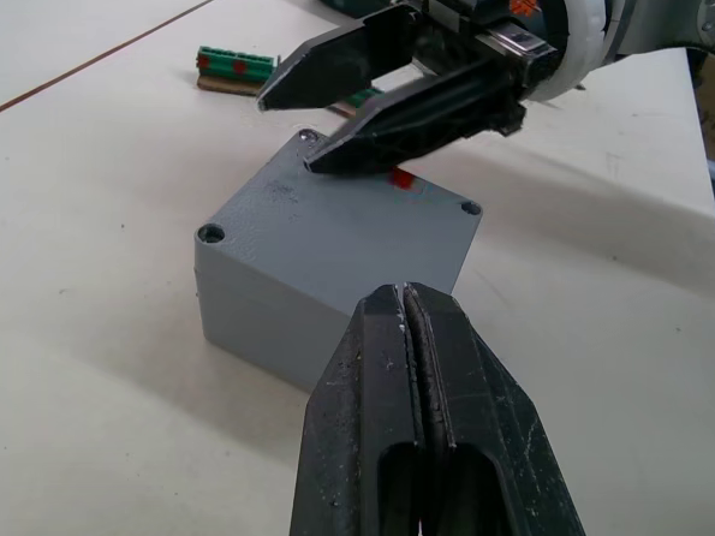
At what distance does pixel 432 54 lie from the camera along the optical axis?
7.52 inches

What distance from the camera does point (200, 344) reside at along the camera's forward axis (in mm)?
176

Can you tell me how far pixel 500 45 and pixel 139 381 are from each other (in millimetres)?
167

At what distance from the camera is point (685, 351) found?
22.8 cm

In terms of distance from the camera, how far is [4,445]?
0.143 metres

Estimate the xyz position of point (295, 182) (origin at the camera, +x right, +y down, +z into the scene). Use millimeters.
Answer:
(-21, -28, 156)

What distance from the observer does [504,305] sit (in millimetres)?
220

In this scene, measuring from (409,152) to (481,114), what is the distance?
0.029 m

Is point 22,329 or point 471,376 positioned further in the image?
point 22,329

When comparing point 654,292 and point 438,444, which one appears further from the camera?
point 654,292

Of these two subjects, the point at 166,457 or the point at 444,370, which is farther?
the point at 166,457

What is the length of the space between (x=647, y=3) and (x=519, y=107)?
0.072m

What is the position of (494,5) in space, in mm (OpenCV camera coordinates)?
(47, -89, 159)

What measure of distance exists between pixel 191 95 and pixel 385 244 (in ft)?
0.628

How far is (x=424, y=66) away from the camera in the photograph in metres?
0.200

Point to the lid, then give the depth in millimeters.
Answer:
(333, 221), 146 millimeters

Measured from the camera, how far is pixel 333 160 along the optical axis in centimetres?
16.1

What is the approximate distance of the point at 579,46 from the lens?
17.2 centimetres
